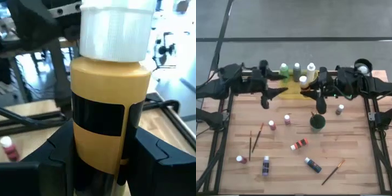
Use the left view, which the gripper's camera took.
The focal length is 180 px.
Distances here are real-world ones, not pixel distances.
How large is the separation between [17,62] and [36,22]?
153.2cm

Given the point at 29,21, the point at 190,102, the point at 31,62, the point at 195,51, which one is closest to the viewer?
the point at 29,21

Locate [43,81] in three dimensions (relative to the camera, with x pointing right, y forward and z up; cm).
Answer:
(-78.3, 250.4, 23.2)

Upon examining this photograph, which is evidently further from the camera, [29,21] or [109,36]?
[29,21]

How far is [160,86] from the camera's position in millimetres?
2319

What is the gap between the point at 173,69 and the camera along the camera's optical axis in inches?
103.99

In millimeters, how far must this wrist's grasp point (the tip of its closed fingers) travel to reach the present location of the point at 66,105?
536

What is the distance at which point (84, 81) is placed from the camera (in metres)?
0.068

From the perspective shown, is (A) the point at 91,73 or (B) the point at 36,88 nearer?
(A) the point at 91,73

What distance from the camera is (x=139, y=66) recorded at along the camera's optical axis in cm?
7.0

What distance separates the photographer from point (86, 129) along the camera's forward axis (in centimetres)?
7.5

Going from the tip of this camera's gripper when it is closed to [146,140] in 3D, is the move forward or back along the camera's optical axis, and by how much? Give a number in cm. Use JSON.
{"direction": "back", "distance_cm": 3.5}

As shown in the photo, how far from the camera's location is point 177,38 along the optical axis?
11.804 ft

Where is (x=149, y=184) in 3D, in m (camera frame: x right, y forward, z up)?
(0.018, 0.065, -0.031)

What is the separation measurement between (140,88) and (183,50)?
137.63 inches

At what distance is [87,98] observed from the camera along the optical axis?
70mm

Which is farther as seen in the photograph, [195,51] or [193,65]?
[195,51]

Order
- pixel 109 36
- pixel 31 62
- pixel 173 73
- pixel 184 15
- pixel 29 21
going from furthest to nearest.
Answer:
pixel 184 15, pixel 31 62, pixel 173 73, pixel 29 21, pixel 109 36

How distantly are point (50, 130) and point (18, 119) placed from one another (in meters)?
0.123

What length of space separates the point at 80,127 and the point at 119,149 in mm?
19

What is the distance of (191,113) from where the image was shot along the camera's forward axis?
1.896m

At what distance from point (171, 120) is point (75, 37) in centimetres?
56.1

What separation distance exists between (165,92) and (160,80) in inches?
10.77

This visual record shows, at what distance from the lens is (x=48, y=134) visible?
25.32 inches

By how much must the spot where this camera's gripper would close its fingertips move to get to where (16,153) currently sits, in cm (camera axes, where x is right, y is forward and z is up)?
(-25.4, 42.2, -15.4)

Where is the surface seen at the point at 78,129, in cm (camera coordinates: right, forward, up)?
(-0.9, 7.9, -1.4)

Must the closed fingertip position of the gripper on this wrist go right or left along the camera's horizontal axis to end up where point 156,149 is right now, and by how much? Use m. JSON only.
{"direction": "right", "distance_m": 0.019}
